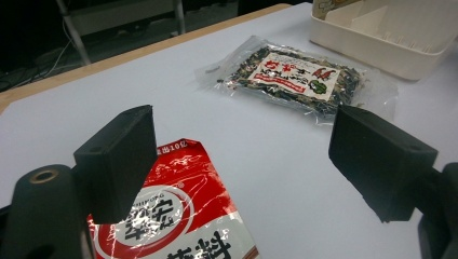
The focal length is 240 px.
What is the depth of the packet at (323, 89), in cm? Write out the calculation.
Actual size: about 26.6 cm
Edge pixels: (222, 61), (394, 109)
Apparent size = sqrt((394 - 222)^2 + (109 - 61)^2) = 179 px
Depth = focal length * actual size / apparent size = 240 * 26.6 / 179 = 35.7 cm
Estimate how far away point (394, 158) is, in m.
0.072
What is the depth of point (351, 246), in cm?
19.9
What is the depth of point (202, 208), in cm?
22.0
